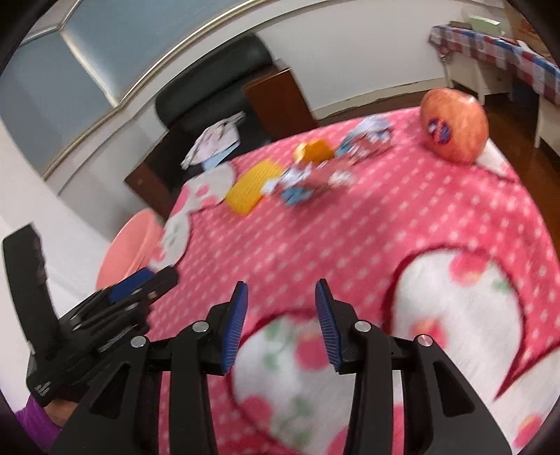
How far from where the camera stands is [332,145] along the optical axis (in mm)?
262

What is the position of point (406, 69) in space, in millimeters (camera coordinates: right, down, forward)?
(899, -1152, 1017)

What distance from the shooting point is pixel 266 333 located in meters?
0.16

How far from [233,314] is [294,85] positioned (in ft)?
2.40

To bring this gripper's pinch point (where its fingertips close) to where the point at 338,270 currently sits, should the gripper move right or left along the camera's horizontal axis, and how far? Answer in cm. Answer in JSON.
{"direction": "right", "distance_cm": 4.6}

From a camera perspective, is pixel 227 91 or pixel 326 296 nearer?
pixel 326 296

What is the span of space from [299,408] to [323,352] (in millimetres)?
47

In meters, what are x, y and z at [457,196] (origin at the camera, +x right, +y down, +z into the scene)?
(0.160, -0.031, 0.145)

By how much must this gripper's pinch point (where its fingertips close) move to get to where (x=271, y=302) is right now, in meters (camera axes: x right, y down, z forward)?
(-0.009, 0.025, 0.051)

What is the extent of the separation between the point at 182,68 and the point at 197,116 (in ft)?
1.39

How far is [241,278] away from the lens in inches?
8.32

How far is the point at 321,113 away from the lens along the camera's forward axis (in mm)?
1368

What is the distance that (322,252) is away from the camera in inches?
7.37

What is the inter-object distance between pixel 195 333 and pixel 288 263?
131mm

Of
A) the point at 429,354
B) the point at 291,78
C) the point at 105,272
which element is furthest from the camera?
the point at 291,78

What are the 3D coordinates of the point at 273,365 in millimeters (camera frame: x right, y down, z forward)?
(-6, 103, 143)

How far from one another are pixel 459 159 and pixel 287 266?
0.20 metres

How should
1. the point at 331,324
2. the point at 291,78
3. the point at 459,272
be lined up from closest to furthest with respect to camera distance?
the point at 331,324, the point at 459,272, the point at 291,78

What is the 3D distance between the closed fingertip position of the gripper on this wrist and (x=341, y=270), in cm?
6.2

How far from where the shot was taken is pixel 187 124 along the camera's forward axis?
3.624 ft

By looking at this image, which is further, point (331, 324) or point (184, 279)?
point (184, 279)

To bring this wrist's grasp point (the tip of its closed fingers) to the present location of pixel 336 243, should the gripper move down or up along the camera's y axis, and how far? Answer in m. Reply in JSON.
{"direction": "up", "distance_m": 0.025}

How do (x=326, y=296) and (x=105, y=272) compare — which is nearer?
(x=326, y=296)

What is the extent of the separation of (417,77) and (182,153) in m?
1.71

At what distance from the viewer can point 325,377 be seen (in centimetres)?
12.1

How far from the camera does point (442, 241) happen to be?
0.14m

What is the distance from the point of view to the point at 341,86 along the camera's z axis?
3.955 feet
